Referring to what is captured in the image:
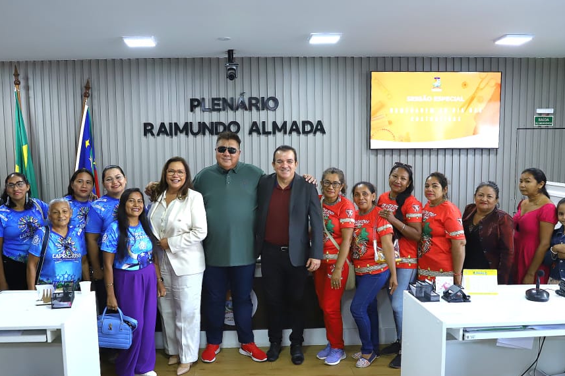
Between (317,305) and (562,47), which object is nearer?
(317,305)

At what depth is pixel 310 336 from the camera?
3.81 m

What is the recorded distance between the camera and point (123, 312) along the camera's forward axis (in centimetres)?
307

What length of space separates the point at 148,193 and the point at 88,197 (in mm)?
453

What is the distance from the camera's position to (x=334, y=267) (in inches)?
133

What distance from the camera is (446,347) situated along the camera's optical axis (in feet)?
9.03

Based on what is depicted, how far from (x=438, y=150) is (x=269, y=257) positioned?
359 centimetres

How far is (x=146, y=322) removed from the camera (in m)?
3.15

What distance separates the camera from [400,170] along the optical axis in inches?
141

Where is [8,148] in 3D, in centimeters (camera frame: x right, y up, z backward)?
(-348, 50, -562)

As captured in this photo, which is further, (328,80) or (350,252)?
(328,80)

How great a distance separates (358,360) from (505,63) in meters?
4.60

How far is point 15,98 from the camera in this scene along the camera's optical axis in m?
5.47

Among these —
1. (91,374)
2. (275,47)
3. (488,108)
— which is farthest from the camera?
(488,108)

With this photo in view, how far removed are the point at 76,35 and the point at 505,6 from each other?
388 centimetres

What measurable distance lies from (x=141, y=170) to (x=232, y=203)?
2.84m

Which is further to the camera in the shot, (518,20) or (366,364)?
(518,20)

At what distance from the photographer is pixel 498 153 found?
623 centimetres

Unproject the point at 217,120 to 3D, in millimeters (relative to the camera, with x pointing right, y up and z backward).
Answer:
(-827, 858, -5809)

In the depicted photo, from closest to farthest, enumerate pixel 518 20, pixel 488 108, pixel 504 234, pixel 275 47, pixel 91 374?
pixel 91 374, pixel 504 234, pixel 518 20, pixel 275 47, pixel 488 108

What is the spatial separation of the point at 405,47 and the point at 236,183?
10.0ft

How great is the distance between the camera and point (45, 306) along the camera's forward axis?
2384 millimetres

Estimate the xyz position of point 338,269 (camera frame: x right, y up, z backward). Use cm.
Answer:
(41, -60, -333)
